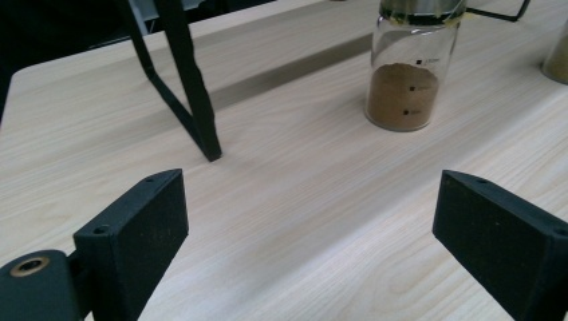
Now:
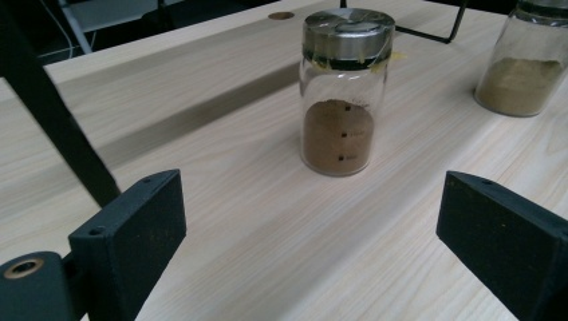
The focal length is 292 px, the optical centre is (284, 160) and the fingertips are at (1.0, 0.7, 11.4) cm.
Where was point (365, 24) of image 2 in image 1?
out of view
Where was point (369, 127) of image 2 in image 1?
[432, 86]
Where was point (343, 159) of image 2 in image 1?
[408, 114]
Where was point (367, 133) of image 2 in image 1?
[433, 89]
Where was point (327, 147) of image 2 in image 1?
[393, 102]
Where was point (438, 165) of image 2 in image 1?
[500, 126]
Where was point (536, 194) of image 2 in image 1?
out of view
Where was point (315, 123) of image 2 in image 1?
[381, 80]
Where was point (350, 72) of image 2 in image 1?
[425, 28]
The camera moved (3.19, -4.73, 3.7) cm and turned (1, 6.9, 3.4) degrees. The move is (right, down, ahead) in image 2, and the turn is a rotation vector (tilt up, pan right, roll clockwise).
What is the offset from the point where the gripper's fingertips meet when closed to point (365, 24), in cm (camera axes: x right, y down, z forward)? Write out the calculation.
Match in image 1: out of view, so can't triangulate
Estimated depth ≈ 22.8 cm
Right of the camera = (x - centre x) * depth / focal length = (365 - 284) * 22.8 / 292 = 6.3 cm
Down from the camera = (y - centre y) * depth / focal length = (24 - 160) * 22.8 / 292 = -10.6 cm
From the fingertips = (right, down, depth) - fingertips = (6.3, -10.6, 22.8) - (1.0, 0.7, 11.4) = (5.3, -11.3, 11.4) cm
Between the fingers? no
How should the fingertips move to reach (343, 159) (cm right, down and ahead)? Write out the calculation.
Match in image 1: (408, 114)
Lens distortion: small
Corrected for the turn = (408, 114) rotated by (-1, -6.9, -3.4) degrees = (365, 115)
Shift in y = 115 - 159 = -44 px
Pixels from centre = 115 - 160 = -45 px
Depth = (focal length * move down - pixels from centre * move ahead) / shift = (292 * (-4.73) - (-45) * 3.7) / (-44) = (-1381.16 - (-166.5)) / (-44) = -1214.66 / (-44) = 27.6 cm
Right of the camera = (x - centre x) * depth / focal length = (343 - 284) * 27.6 / 292 = 5.6 cm
Down from the camera = (y - centre y) * depth / focal length = (159 - 160) * 27.6 / 292 = -0.1 cm
From the fingertips = (right, down, depth) - fingertips = (5.6, -0.1, 27.6) - (1.0, 0.7, 11.4) = (4.6, -0.8, 16.2) cm
Between the fingers? no
